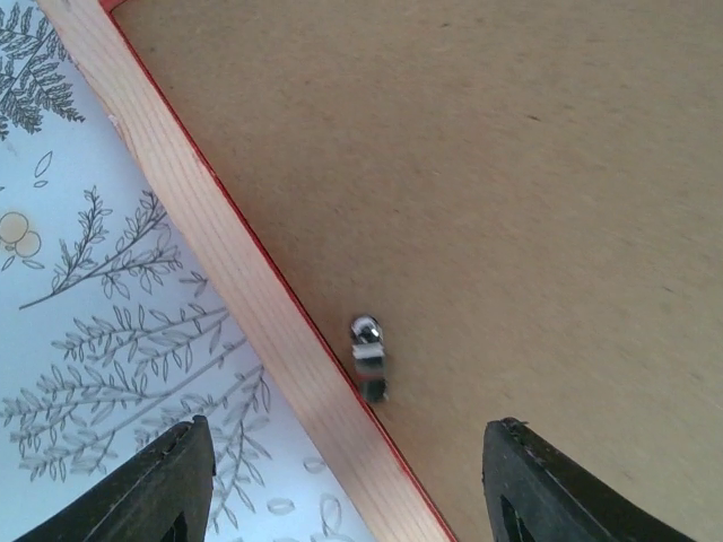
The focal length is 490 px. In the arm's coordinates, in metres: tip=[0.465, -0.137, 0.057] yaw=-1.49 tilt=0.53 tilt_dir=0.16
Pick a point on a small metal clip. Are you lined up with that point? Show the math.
Small metal clip: at (367, 356)
Where the gripper would land: (352, 417)
Gap right in the picture ≈ 0.004 m
Gap up in the picture ≈ 0.015 m
Picture right, in the arm's axes = (cos(yaw), sin(yaw)) = (cos(-1.49), sin(-1.49)) = (0.081, -0.997)
Picture up, in the arm's axes = (-sin(yaw), cos(yaw)) = (0.997, 0.081)
Move = gap right × picture right + gap up × picture up = 0.004 × (0.081, -0.997) + 0.015 × (0.997, 0.081) = (0.015, -0.003) m
Target = tip + move = (0.465, -0.137) + (0.015, -0.003) = (0.480, -0.140) m
Length of the move = √(0.015² + (-0.003)²) = 0.015 m
Lined up (within 0.02 m)? 0.015 < 0.02, so yes
